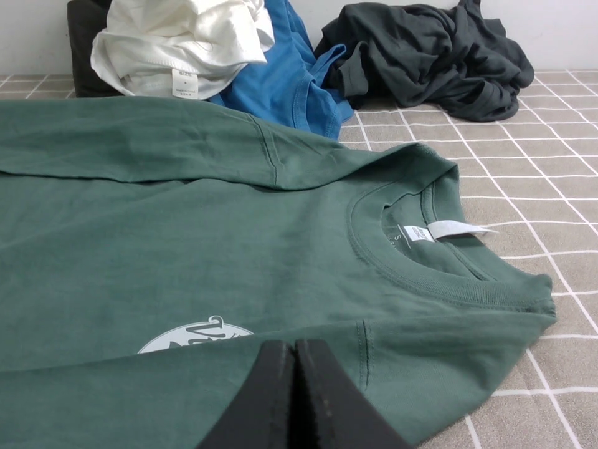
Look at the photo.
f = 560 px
The white neck label located at [447, 229] from the white chest logo located at [196, 333], distance in millimetres? The estimated distance from the white chest logo located at [196, 333] to the white neck label located at [447, 229] is 208mm.
Determine the distance from the point at [266, 118] to the point at [146, 344]. Report lengths in millimetres. The point at [146, 344] lies at a distance from the point at [266, 118] of about 306mm.
Tell me how far into the scene the point at [114, 47] sits, measured from the camera. Report lengths in millimetres. The camera sees the point at [114, 47] at a depth of 575mm.
Does the white neck label located at [447, 229] lie beyond 1000mm of the camera? No
camera to the white chest logo located at [196, 333] distance pls
Report lengths in millimetres. The range from the camera to the white chest logo located at [196, 333] is 337mm.
The point at [146, 344] or the point at [266, 118]: which one is farther away from the camera? Between the point at [266, 118] and the point at [146, 344], the one that lies farther from the camera is the point at [266, 118].
How far is the point at [271, 61] from me, looking through this camera in millimetres? Along the camera's viewing axis, the point at [271, 61] is 616mm out.
